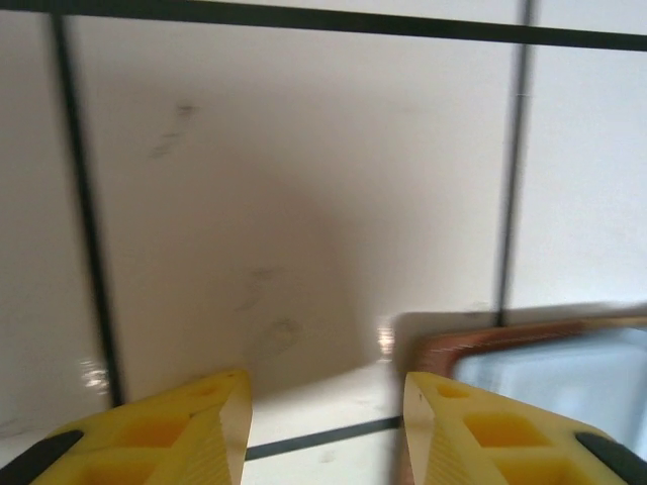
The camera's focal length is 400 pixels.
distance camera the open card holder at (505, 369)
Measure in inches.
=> 4.1 in.
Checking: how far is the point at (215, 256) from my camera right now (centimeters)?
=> 8.7 cm.
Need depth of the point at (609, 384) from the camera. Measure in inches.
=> 4.6 in.
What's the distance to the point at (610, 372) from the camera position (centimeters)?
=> 11.5 cm.
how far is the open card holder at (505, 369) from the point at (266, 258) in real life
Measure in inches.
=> 2.7 in.
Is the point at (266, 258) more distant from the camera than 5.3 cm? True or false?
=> True.
